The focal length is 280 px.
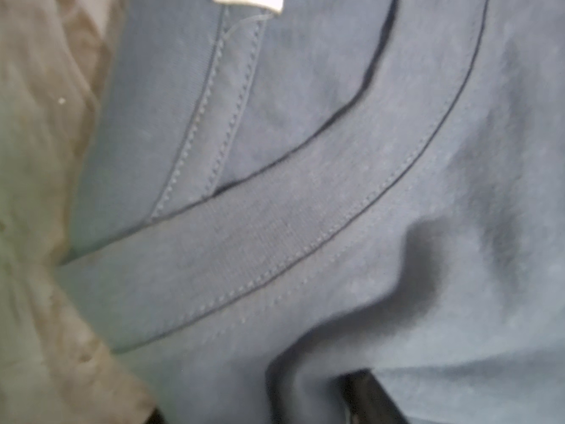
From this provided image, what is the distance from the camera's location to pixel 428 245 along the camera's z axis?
0.084m

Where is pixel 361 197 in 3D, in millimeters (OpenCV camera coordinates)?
(22, -3, 78)

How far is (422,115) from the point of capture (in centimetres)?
8.0

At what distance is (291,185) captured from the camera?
75mm

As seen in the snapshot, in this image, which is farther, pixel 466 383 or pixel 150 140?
pixel 466 383

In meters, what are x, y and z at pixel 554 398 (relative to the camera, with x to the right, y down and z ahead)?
(0.095, 0.061, 0.099)

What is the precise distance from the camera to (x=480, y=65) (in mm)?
83

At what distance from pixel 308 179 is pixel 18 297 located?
0.087 m

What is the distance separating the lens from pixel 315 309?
0.079 m

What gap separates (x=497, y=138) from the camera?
8.5 cm

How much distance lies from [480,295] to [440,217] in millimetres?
25

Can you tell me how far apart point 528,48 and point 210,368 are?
0.123m

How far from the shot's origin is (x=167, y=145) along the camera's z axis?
71mm

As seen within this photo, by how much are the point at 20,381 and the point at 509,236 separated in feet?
0.494

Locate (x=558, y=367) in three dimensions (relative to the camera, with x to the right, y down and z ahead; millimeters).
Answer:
(94, 50, 97)

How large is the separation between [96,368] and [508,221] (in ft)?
0.431

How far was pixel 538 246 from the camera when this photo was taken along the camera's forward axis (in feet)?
0.280

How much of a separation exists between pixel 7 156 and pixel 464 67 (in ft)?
0.419

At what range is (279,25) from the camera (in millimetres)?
71
